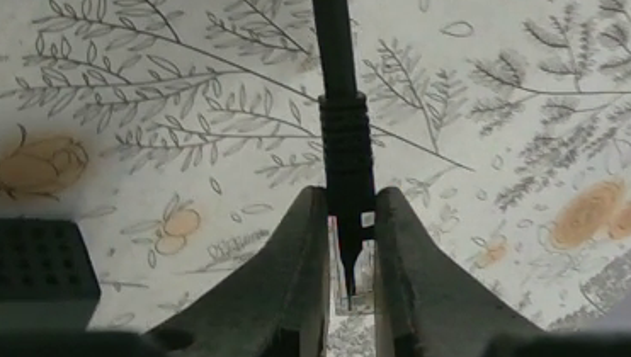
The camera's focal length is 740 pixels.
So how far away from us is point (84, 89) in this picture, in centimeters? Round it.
16 centimetres

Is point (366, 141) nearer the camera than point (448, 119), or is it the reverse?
point (366, 141)

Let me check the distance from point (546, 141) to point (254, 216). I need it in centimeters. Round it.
11 centimetres

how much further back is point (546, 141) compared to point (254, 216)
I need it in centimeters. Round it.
5 centimetres

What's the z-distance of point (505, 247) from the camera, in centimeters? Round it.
30 centimetres

